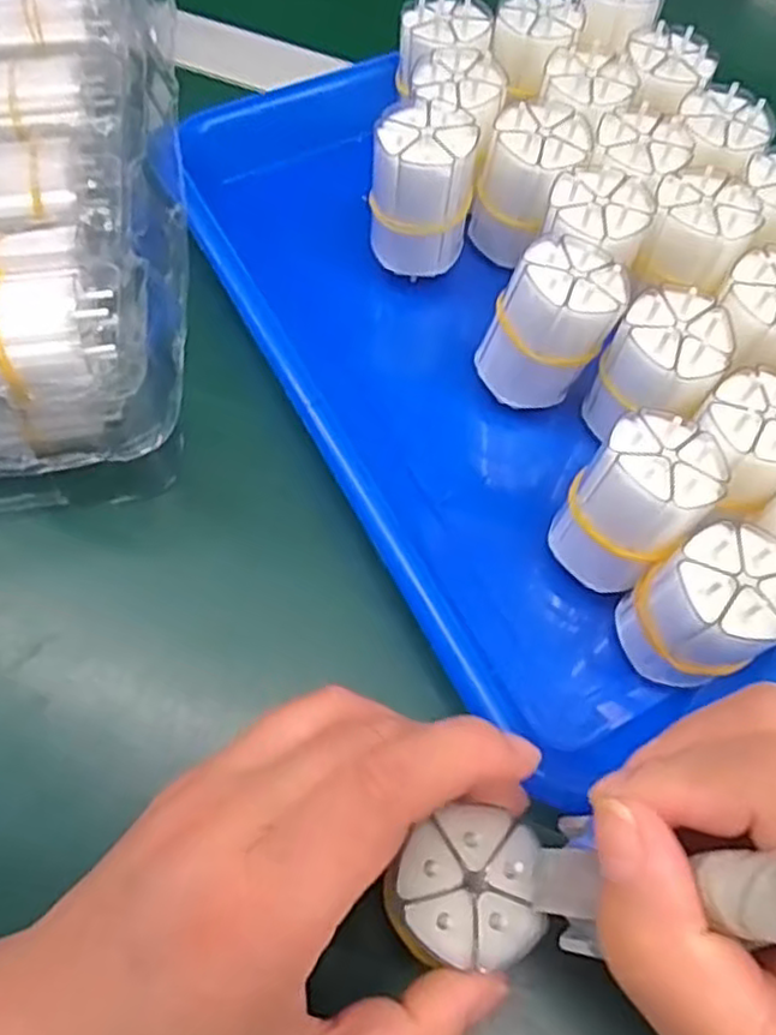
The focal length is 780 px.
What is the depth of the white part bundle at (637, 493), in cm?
26.6
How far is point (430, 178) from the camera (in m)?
0.299
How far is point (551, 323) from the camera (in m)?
0.276
